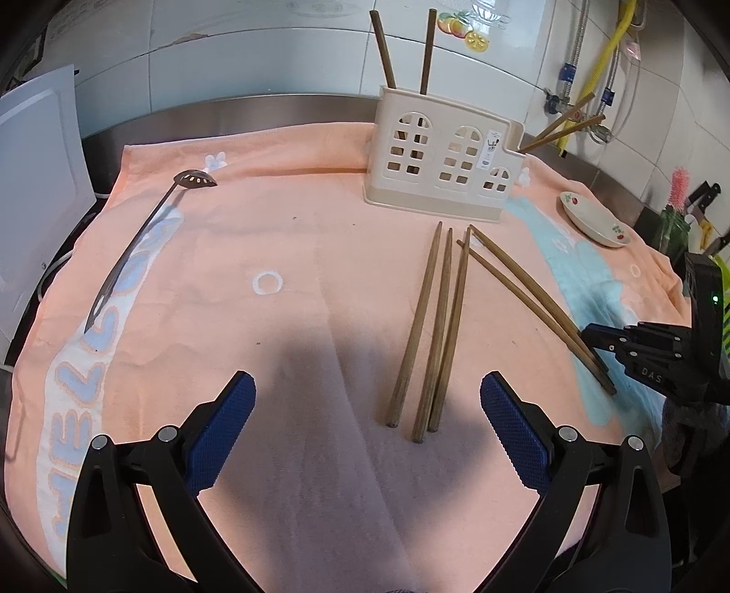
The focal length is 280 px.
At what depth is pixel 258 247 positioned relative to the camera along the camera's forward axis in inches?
9.55

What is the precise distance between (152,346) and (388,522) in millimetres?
189

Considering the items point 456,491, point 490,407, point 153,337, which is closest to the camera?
point 490,407

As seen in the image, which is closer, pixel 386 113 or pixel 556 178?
pixel 386 113

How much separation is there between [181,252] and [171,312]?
0.224 ft

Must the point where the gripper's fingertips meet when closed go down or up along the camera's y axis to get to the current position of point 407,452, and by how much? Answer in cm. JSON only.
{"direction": "down", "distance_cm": 5.6}

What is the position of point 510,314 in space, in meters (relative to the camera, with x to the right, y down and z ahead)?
(0.131, 0.018, 0.234)

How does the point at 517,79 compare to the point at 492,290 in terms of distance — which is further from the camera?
the point at 517,79

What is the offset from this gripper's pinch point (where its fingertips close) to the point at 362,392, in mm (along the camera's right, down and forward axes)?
(-3, 26, 36)

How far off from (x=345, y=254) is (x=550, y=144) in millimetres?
519

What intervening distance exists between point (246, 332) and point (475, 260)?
231 millimetres

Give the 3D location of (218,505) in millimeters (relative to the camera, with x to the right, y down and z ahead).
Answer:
(-79, 111, 101)

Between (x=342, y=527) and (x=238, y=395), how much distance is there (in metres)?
0.091

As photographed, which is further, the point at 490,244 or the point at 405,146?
the point at 490,244

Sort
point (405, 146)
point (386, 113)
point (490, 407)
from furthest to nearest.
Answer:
point (405, 146) → point (386, 113) → point (490, 407)

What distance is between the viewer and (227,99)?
28.4 cm

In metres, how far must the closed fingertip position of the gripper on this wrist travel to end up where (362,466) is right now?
0.060

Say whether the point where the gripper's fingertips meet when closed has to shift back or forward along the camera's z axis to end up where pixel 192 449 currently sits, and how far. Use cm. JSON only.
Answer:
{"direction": "back", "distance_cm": 7.3}

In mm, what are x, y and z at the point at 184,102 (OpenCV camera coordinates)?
(-271, -285, 274)

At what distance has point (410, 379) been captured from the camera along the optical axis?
17.7 cm

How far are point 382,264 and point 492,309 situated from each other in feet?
0.351

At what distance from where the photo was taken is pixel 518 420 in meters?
0.074

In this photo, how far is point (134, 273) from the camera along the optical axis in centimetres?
18.5

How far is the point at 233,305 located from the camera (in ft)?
0.638

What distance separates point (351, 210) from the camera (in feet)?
1.013

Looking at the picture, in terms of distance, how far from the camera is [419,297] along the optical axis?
231 millimetres

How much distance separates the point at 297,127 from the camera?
33.5cm
